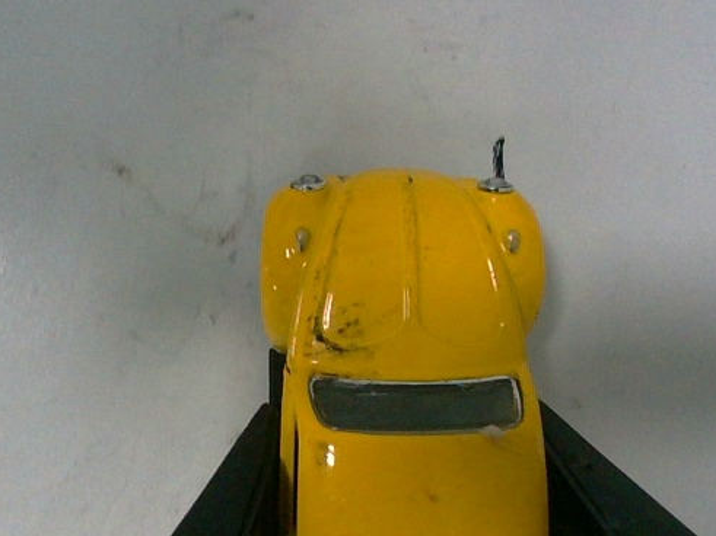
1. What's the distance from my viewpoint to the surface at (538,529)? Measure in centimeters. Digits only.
7.7
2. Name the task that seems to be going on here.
Gripping a toy car, perhaps to move it
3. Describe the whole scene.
A glossy yellow toy car with a dark windshield is seen from above, with black gripper fingers on either side of it near the bottom of the view. Its paint has some dark scuffs, and a thin dark piece sticks out by the front right headlight. The surface behind it is pale grey with a few smudges.
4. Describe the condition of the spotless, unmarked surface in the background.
The surface isn't spotless; it has several dark smudges and scuff marks on it.
